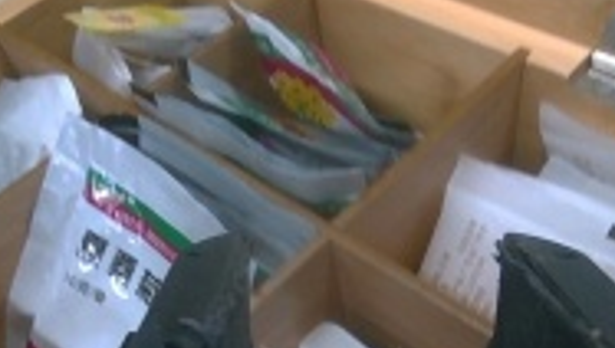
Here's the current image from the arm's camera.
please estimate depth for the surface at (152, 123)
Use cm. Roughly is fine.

It's about 17 centimeters away.

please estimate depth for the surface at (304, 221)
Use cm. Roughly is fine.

It's about 15 centimeters away.

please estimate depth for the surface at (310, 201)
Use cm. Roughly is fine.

It's about 15 centimeters away.

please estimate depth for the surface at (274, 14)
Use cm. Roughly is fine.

It's about 21 centimeters away.

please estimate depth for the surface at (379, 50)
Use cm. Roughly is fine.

It's about 21 centimeters away.

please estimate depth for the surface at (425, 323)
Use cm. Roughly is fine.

It's about 14 centimeters away.

